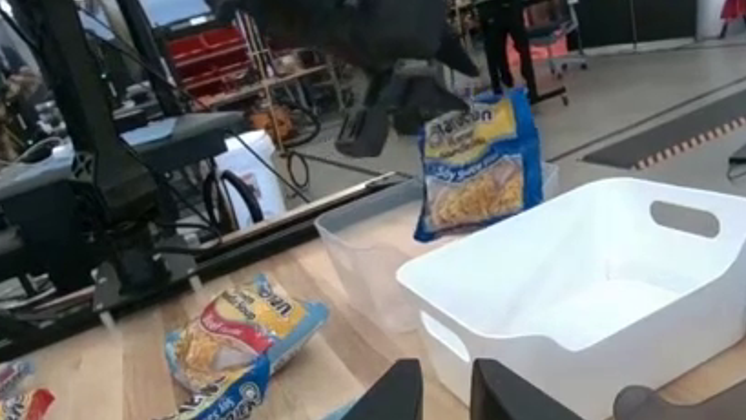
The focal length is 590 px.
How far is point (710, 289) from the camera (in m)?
0.34
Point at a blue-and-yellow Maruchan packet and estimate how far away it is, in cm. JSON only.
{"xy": [475, 161], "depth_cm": 53.5}
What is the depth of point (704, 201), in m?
0.40
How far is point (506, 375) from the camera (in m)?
0.10
